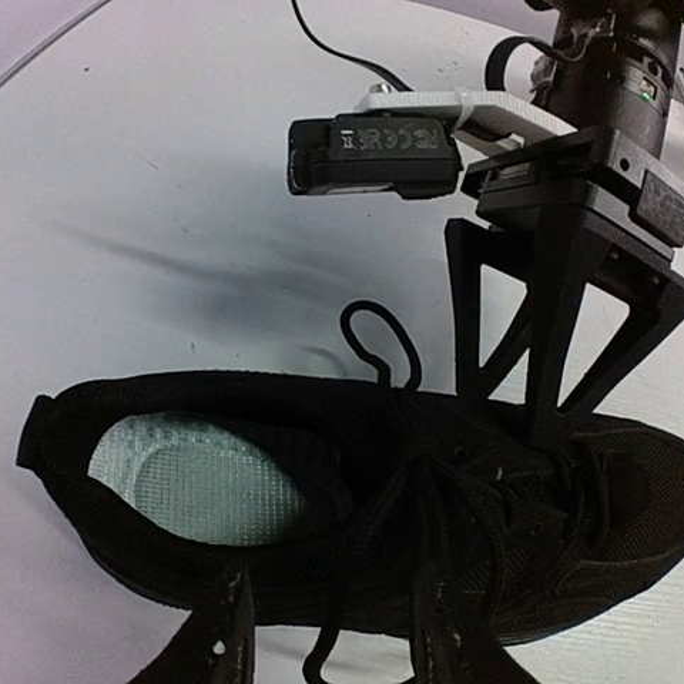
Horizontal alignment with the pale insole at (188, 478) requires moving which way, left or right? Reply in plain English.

Left, no doubt.

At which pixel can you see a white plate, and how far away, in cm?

This image doesn't seem to have a white plate in it.

